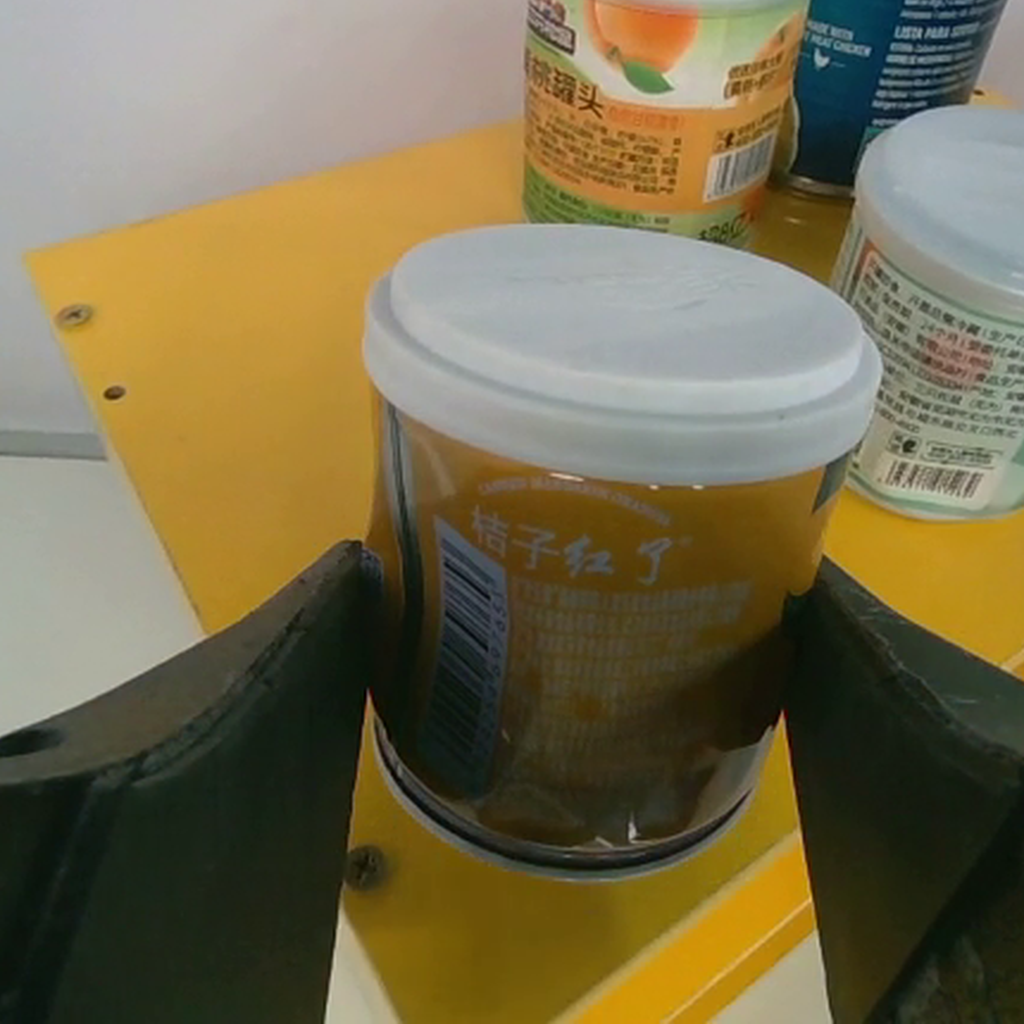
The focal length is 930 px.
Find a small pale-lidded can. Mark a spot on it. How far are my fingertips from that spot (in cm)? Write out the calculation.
Where the fingertips would meet: at (576, 570), depth ≈ 14.9 cm
Small pale-lidded can: at (622, 415), depth ≈ 9.5 cm
Forward = object depth − fingertip depth = 9.5 − 14.9 = -5.4 cm
Right of the fingertips ≈ 0.5 cm
Down from the fingertips ≈ -2.3 cm
Total distance = √(forward² + right² + down²) = √((-5.4)² + 0.5² + (-2.3)²) = 5.9 cm
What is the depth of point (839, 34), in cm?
26.6
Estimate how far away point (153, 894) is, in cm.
6.9
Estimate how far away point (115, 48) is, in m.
0.469
